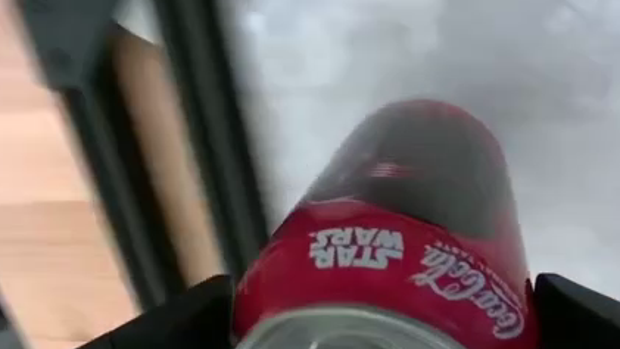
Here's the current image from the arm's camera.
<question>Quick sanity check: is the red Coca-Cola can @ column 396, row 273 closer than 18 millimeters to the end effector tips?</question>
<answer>No.</answer>
